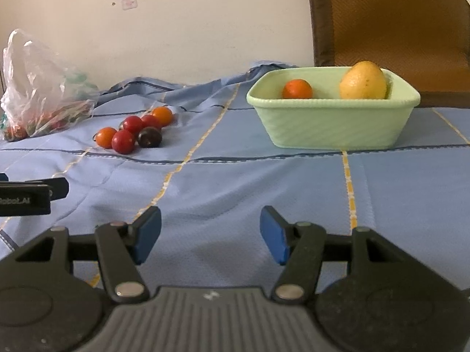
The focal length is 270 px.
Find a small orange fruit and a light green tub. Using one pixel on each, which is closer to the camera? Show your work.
Small orange fruit: pixel (297, 89), depth: about 32.4 cm
Light green tub: pixel (332, 122), depth: about 21.7 cm
Depths: 21.7 < 32.4
Closer to the camera: light green tub
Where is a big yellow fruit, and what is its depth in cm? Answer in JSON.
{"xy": [363, 81], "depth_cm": 26.6}
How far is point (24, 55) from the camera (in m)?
0.421
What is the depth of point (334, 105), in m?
0.203
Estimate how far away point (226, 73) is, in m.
0.505
